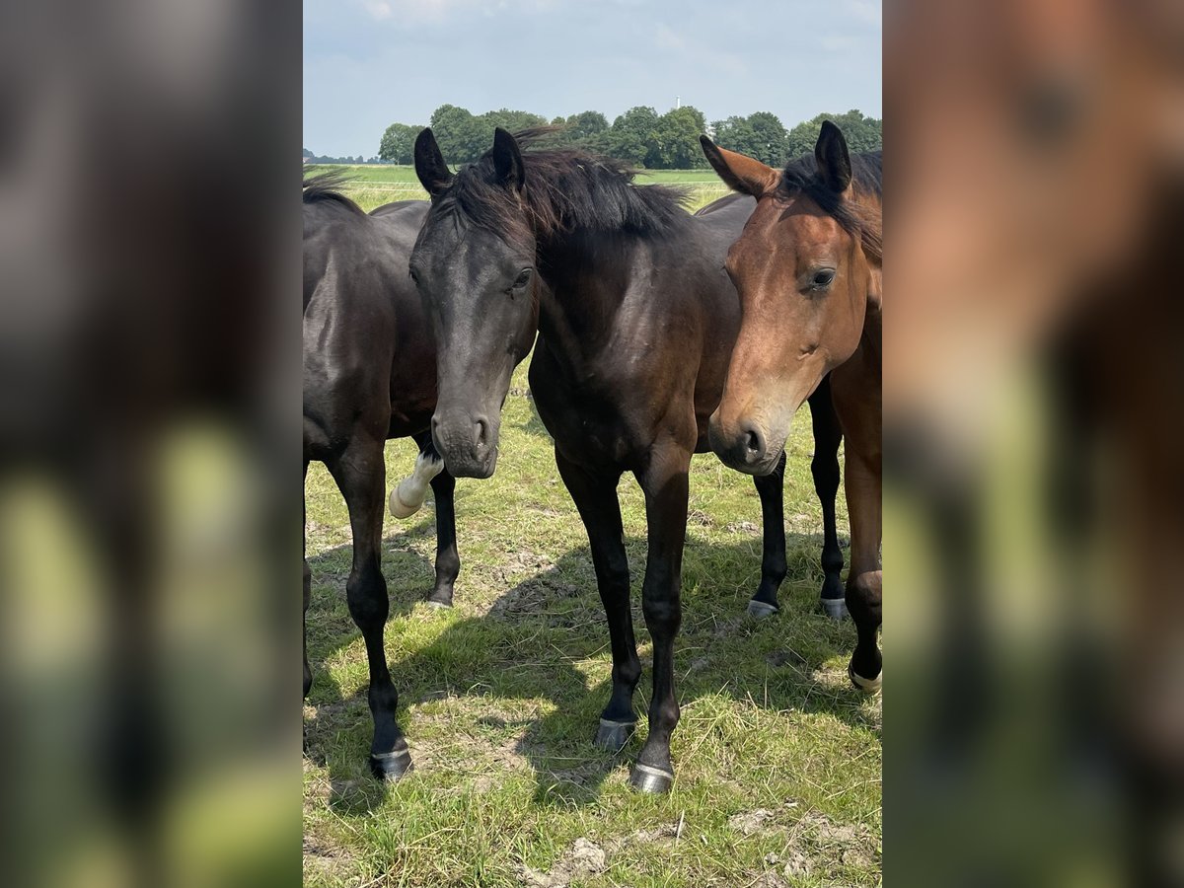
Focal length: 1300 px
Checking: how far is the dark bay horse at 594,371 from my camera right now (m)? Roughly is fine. 3.2
